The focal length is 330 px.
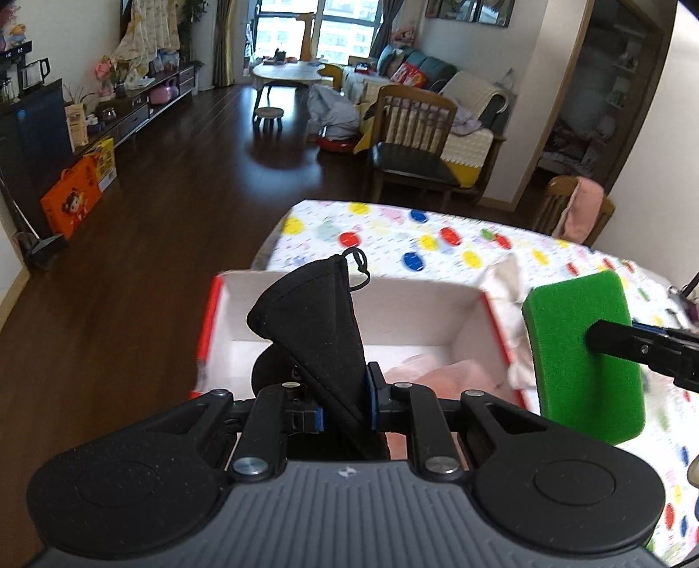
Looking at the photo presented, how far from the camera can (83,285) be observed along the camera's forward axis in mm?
1174

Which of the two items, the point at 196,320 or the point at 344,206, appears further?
the point at 196,320

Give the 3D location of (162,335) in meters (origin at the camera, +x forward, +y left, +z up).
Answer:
(1.101, 0.700, -0.167)

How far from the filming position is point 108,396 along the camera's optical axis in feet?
2.894

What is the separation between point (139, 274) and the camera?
1284 mm

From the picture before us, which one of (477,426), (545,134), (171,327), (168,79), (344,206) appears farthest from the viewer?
(168,79)

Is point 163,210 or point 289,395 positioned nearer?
point 289,395

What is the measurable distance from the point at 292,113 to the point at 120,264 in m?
2.386

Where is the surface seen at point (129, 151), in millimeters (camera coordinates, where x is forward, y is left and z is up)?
(2086, 1788, 1154)

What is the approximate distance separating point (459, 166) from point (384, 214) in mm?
1527

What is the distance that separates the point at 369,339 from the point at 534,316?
8.87 inches

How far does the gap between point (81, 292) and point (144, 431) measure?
5.239 ft

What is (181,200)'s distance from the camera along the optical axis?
170.8 cm

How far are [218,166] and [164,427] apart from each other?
2.314m

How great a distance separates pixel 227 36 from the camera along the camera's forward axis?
312.1 cm

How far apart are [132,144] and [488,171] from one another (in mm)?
2832

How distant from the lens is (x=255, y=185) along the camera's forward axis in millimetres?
1916

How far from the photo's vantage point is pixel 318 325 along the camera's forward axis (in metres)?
0.114

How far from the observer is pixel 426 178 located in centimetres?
145.3

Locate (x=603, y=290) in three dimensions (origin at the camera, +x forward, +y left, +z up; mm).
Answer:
(154, -155, 0)

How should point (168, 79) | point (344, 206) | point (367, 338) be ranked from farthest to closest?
point (168, 79)
point (344, 206)
point (367, 338)

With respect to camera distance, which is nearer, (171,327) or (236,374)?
(236,374)

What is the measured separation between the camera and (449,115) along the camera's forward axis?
5.048ft
